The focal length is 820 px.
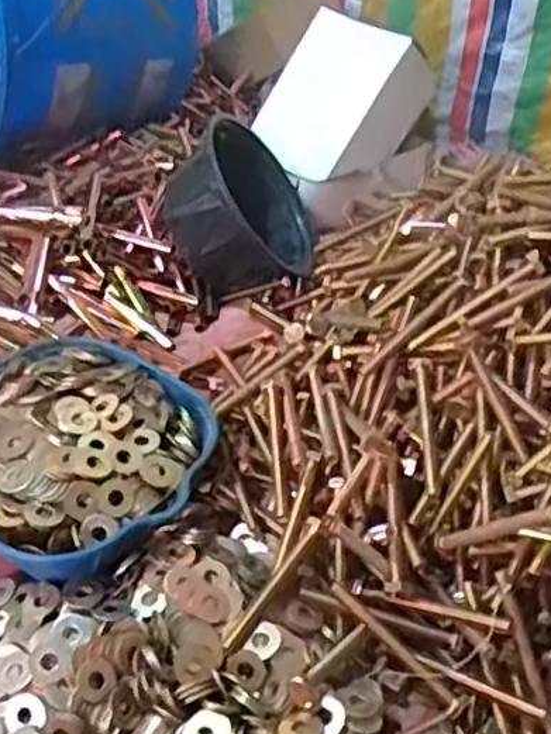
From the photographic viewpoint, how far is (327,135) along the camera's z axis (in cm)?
87.5

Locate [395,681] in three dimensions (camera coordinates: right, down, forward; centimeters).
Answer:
(7.5, 19.6, 50.0)

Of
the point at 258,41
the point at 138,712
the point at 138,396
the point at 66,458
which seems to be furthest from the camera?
the point at 258,41

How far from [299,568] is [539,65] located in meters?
0.750

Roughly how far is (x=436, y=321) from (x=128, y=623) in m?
0.297

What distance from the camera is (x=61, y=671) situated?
1.534 ft

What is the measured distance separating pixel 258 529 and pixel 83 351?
195 mm

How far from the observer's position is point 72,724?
45.5cm

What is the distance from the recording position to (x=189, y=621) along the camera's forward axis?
492mm

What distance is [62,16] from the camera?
80.8 centimetres

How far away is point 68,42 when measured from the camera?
0.819 metres

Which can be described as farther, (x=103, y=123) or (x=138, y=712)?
(x=103, y=123)

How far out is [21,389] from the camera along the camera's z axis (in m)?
0.595

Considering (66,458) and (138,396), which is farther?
(138,396)

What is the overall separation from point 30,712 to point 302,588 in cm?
18.3

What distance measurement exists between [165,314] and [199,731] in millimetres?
422

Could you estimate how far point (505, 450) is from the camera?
21.60 inches

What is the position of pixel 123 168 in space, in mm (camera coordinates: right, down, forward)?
(-158, -205, 859)

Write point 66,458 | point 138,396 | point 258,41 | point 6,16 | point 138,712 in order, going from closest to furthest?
point 138,712 < point 66,458 < point 138,396 < point 6,16 < point 258,41

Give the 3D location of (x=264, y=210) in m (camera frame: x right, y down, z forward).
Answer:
(-0.012, -0.157, 0.836)

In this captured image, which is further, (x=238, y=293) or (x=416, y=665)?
(x=238, y=293)

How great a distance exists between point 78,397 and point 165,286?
234mm

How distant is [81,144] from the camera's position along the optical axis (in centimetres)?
90.2
